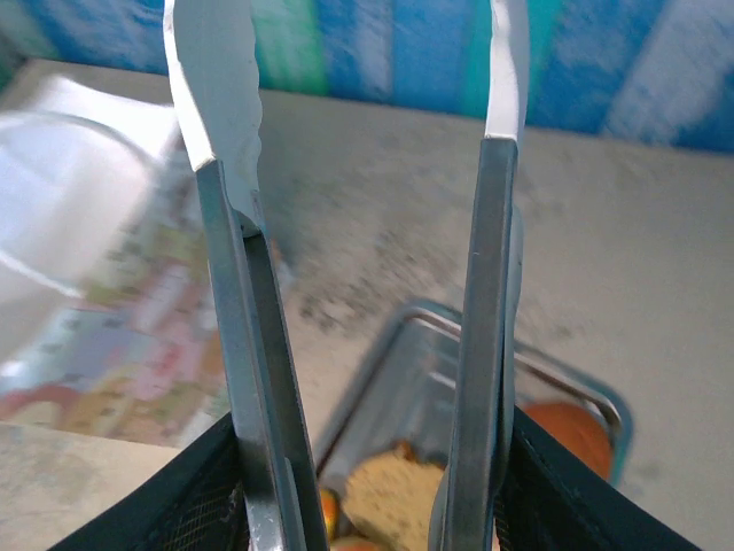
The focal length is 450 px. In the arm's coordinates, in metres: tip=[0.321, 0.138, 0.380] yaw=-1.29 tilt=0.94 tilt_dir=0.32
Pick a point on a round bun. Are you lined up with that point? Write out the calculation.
Round bun: at (569, 424)
Going straight down, the gripper lands at: (400, 479)
Error right in the image ≈ 0.152 m
Error up in the image ≈ 0.043 m
Image right, in the arm's axes = (cos(yaw), sin(yaw)) = (cos(-1.29), sin(-1.29)) = (0.277, -0.961)
Image up, in the arm's axes = (-sin(yaw), cos(yaw)) = (0.961, 0.277)
Move = error right * image right + error up * image up = 0.152 * (0.277, -0.961) + 0.043 * (0.961, 0.277) = (0.083, -0.134) m
Goal = tip + move = (0.321, 0.138) + (0.083, -0.134) = (0.404, 0.004) m
Length of the move = sqrt(0.083^2 + (-0.134)^2) = 0.158 m
Lined up (within 0.02 m)? 0.158 >= 0.02, so no
